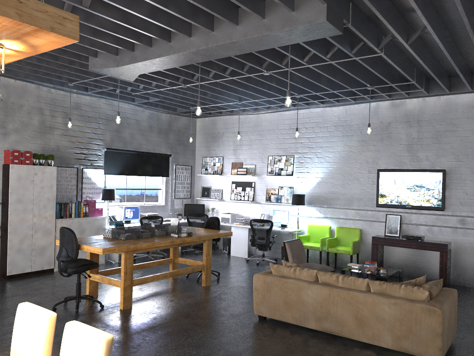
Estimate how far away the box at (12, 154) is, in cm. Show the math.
Edge pixels: (4, 153), (21, 153)
Real size ≈ 31.7 cm
Apparent size = 21 − 4 = 17 px
Focal length ≈ 410 px
Depth = focal length × real size ÷ apparent size = 410 × 31.7 ÷ 17 = 764.5 cm
